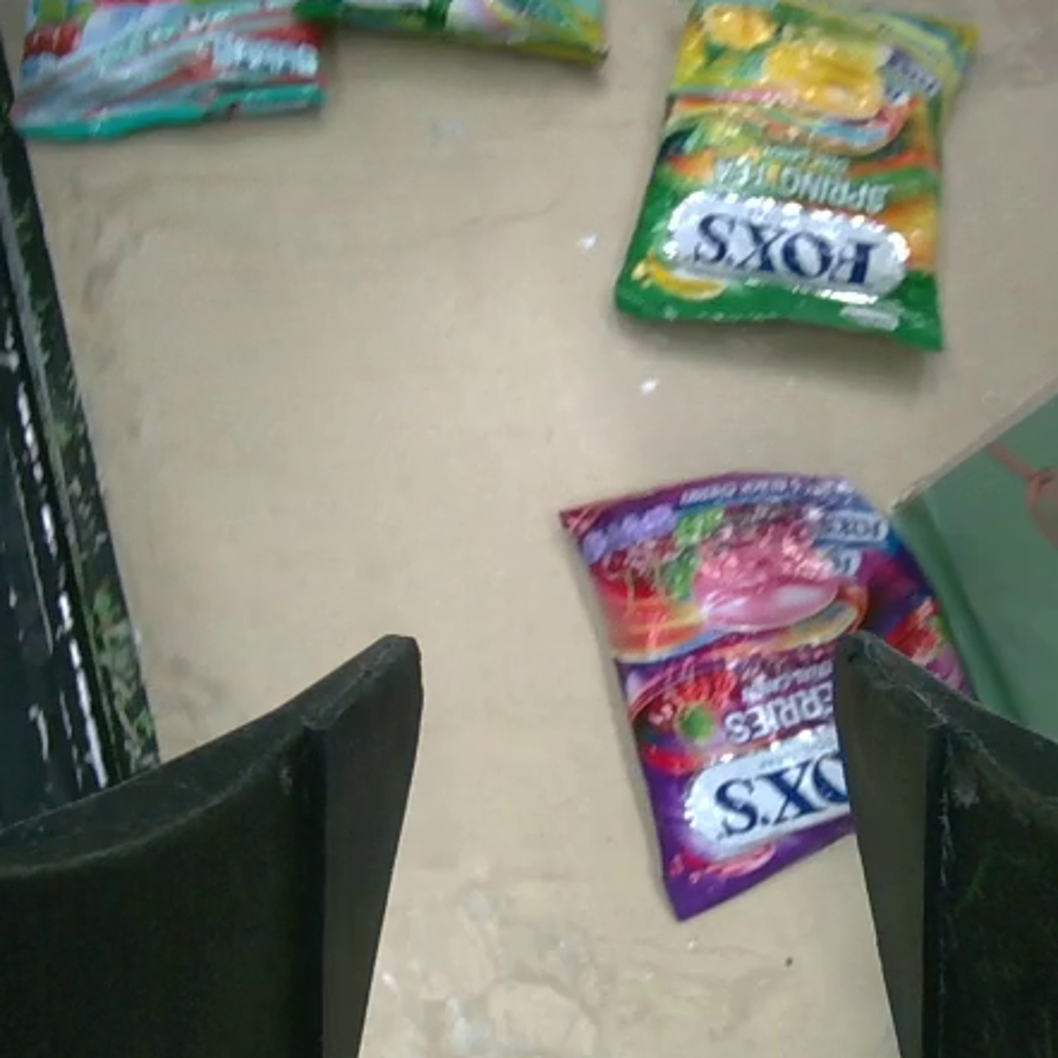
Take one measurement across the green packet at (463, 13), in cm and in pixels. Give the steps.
Actual size ≈ 13.0 cm
Opposite edges: (300, 13), (602, 13)
Size in the image = 602 − 300 = 302 px
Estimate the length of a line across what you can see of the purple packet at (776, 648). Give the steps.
Actual size ≈ 14.4 cm
Opposite edges: (727, 474), (832, 842)
Size in the image = √((832 − 727)² + (842 − 474)²) = 383 px
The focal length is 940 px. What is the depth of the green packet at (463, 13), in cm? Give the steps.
Distance from the camera = focal length × actual size / size in the image = 940 × 13.0 / 302 = 40.5 cm
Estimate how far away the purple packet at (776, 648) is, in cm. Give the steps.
Distance from the camera = focal length × actual size / size in the image = 940 × 14.4 / 383 = 35.3 cm
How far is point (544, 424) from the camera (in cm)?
39.4
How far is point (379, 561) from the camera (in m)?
0.382
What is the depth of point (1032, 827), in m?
0.076
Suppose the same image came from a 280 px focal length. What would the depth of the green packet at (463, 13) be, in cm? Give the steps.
Distance from the camera = focal length × actual size / size in the image = 280 × 13.0 / 302 = 12.1 cm
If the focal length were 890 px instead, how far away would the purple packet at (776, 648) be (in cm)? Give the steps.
Distance from the camera = focal length × actual size / size in the image = 890 × 14.4 / 383 = 33.5 cm
